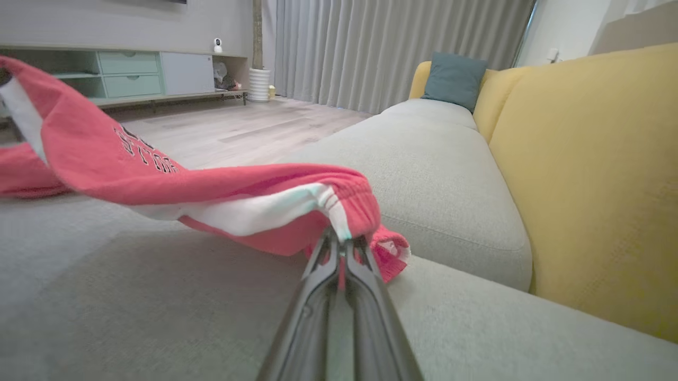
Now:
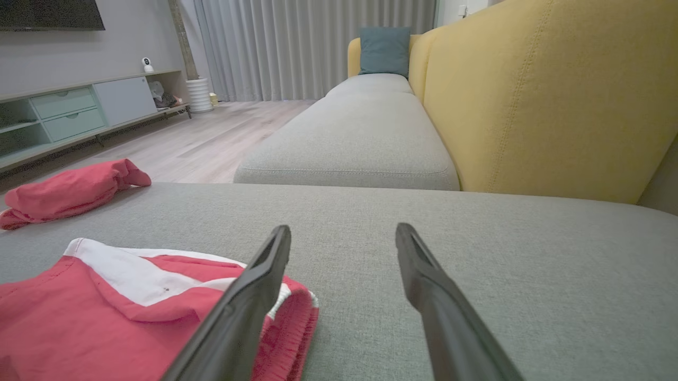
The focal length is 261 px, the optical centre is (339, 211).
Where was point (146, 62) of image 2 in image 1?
[217, 43]
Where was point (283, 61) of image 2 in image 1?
[347, 69]
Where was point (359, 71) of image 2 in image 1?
[422, 94]
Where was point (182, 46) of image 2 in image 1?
[255, 35]
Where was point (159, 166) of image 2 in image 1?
[198, 145]
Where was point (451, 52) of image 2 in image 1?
[547, 96]
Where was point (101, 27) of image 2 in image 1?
[184, 1]
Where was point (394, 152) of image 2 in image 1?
[455, 207]
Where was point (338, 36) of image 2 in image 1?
[408, 56]
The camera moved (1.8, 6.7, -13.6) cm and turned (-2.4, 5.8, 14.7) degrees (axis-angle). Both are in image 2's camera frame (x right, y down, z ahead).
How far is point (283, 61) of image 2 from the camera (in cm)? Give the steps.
In image 1: (347, 69)
Lens distortion: small
Corrected for the turn = (347, 69) rotated by (2.4, -5.8, -14.7) degrees = (282, 59)
Shift in y = 59 - 61 = -2 px, too small to triangulate
Estimated depth ≈ 346.3 cm
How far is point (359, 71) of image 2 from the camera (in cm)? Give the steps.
In image 1: (422, 94)
Lens distortion: small
Corrected for the turn = (422, 94) rotated by (2.4, -5.8, -14.7) degrees = (362, 69)
Shift in x = 362 - 359 = 3 px, too small to triangulate
Estimated depth ≈ 255.8 cm
